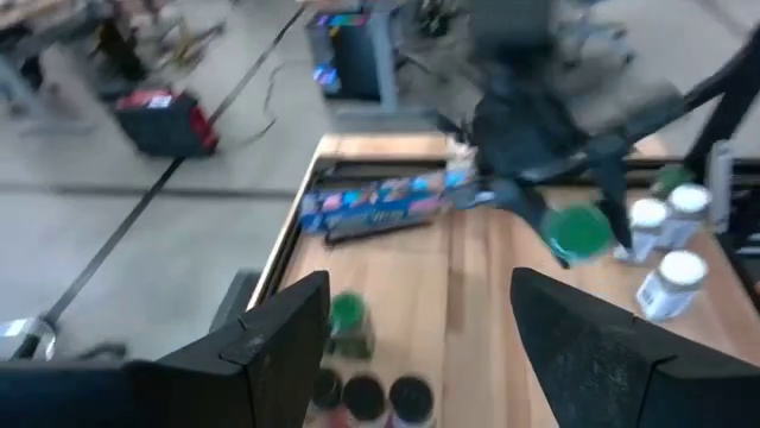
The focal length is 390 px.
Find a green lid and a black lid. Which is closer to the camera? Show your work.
Green lid: pixel (576, 230), depth ≈ 29.0 cm
Black lid: pixel (410, 390), depth ≈ 37.5 cm
Depths: 29.0 < 37.5
Answer: green lid
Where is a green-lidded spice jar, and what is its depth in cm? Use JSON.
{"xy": [352, 332], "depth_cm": 45.3}
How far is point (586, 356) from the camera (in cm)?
7.2
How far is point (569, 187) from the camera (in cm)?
75.7
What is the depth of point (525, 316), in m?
0.10
